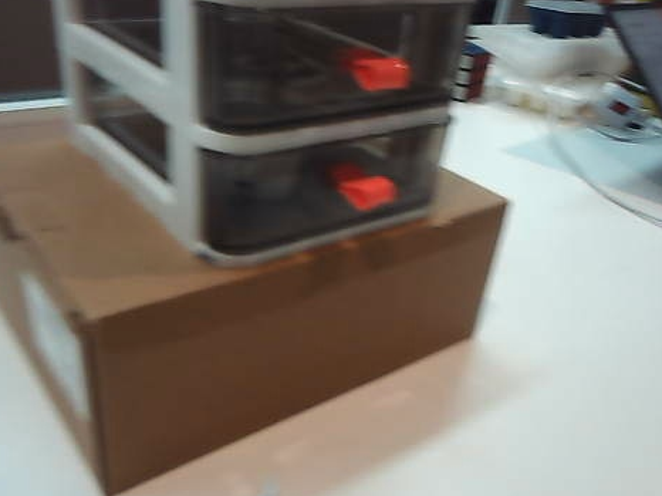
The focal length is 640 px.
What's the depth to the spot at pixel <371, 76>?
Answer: 0.255 m
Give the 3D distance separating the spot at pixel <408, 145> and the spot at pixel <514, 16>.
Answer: 0.766 m
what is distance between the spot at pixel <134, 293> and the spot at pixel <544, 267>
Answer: 0.340 m
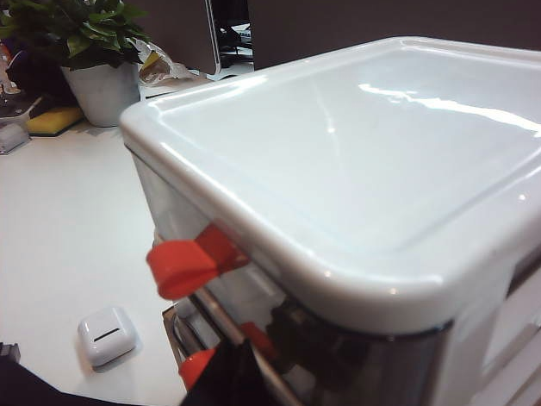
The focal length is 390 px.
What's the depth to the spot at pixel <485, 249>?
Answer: 0.065 m
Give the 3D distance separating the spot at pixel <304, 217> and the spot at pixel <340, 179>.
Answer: 0.015 m
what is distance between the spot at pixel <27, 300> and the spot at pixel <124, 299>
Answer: 0.108 m
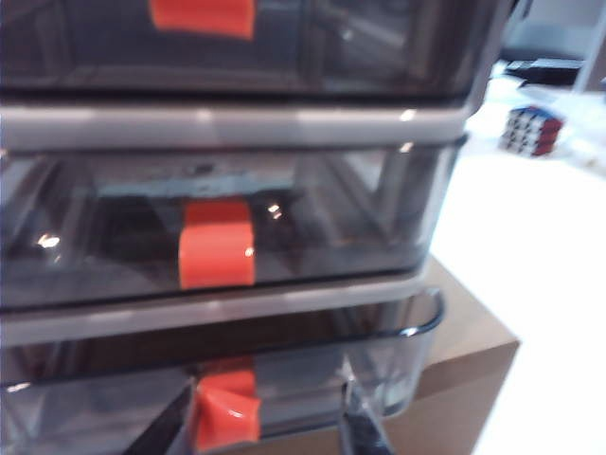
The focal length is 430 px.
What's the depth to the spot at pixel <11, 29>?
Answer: 0.076 m
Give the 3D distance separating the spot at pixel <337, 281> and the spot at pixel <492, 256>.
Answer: 0.333 m
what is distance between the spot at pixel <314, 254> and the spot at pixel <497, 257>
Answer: 0.344 m
